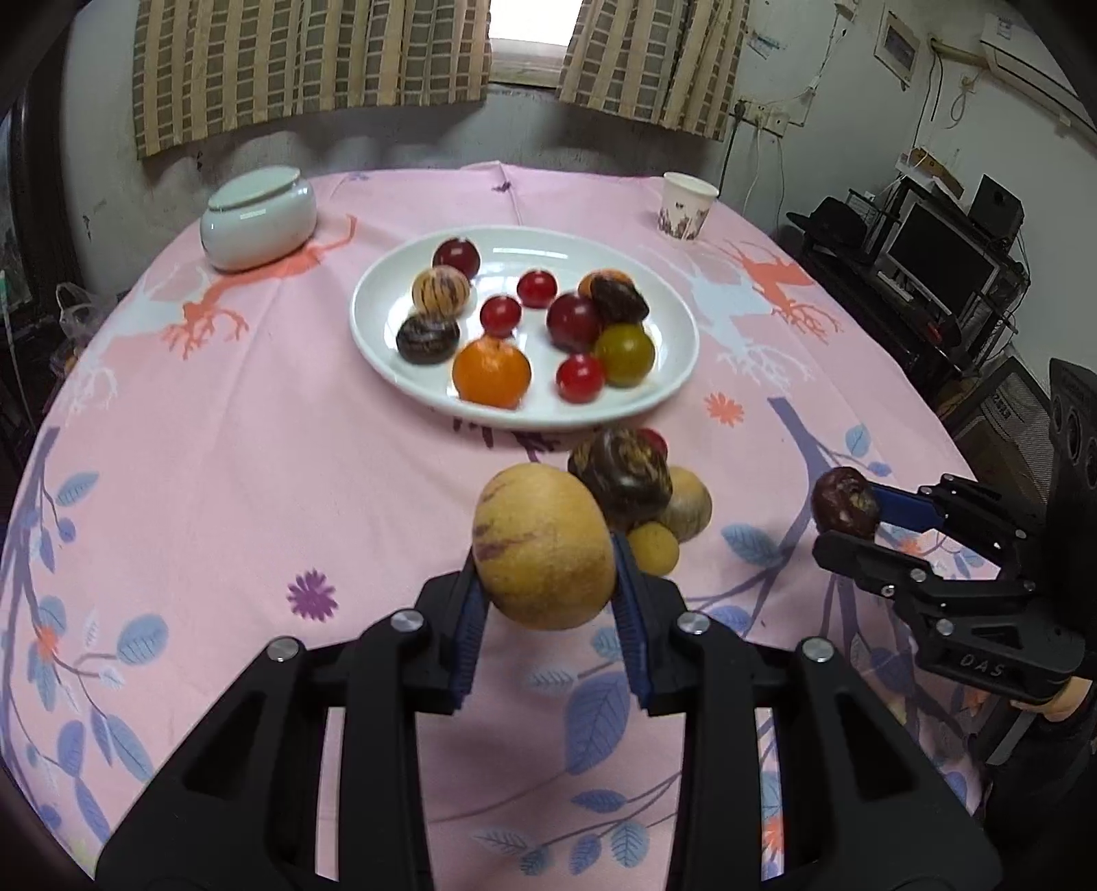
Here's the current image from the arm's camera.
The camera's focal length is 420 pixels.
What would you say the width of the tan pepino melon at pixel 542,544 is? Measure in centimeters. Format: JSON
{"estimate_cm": 3.3}
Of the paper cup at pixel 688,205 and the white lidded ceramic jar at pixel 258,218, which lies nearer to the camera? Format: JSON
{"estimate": "white lidded ceramic jar"}
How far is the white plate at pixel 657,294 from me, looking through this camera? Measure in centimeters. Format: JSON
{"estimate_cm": 34.1}
